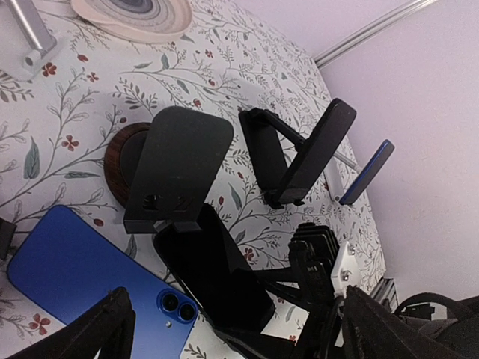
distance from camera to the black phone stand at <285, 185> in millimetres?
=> 293 millimeters
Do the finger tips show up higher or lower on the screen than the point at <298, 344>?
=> higher
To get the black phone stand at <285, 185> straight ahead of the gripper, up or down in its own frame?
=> down
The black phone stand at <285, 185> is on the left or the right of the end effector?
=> right
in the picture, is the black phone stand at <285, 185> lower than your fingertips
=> no
